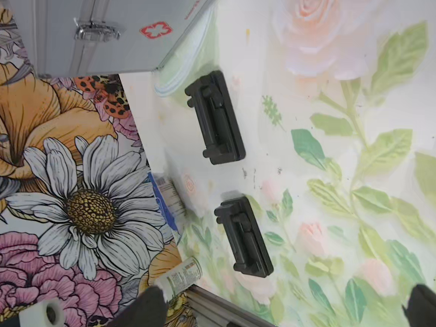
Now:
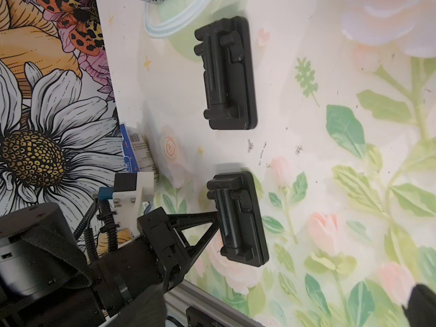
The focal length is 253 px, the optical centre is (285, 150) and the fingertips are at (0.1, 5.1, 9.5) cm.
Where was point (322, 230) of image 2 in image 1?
[311, 237]
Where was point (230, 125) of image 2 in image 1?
[224, 160]
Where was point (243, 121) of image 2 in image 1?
[232, 155]
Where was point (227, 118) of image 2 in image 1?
[219, 154]
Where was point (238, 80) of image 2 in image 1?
[222, 122]
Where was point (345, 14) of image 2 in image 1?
[287, 55]
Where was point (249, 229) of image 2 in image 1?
[251, 245]
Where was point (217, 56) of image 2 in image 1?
[203, 106]
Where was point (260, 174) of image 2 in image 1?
[256, 196]
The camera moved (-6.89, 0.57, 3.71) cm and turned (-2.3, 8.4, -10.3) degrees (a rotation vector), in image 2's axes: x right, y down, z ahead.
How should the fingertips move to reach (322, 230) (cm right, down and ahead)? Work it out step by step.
Match in image 1: (311, 237)
Lens distortion: small
Corrected for the turn = (311, 237) rotated by (2.3, -8.4, 10.3) degrees = (259, 226)
Disparity in x = 259 - 322 = -63 px
Pixels from centre = 259 - 285 = -26 px
Depth = (focal length * move right - pixels from centre * move ahead) / disparity = (253 * (-6.89) - (-26) * 3.71) / (-63) = (-1743.17 - (-96.46)) / (-63) = -1646.71 / (-63) = 26.1 cm
Right of the camera ≈ 3.7 cm
Down from the camera ≈ 7.7 cm
From the fingertips = (right, down, depth) - fingertips = (3.7, 7.7, 26.1) - (0.1, 5.1, 9.5) = (3.6, 2.6, 16.6) cm
Is that point where the fingertips would close? no
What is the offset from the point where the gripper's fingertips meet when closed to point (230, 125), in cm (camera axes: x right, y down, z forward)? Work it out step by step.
Match in image 1: (224, 160)
Lens distortion: small
Corrected for the turn = (224, 160) rotated by (2.3, -8.4, 10.3) degrees = (183, 135)
Disparity in x = 183 - 230 = -47 px
Pixels from centre = 183 - 285 = -102 px
Depth = (focal length * move right - pixels from centre * move ahead) / disparity = (253 * (-6.89) - (-102) * 3.71) / (-47) = (-1743.17 - (-378.42)) / (-47) = -1364.75 / (-47) = 29.0 cm
Right of the camera ≈ -6.4 cm
Down from the camera ≈ -2.6 cm
From the fingertips = (right, down, depth) - fingertips = (-6.4, -2.6, 29.0) - (0.1, 5.1, 9.5) = (-6.5, -7.7, 19.5) cm
Is that point where the fingertips would close? no
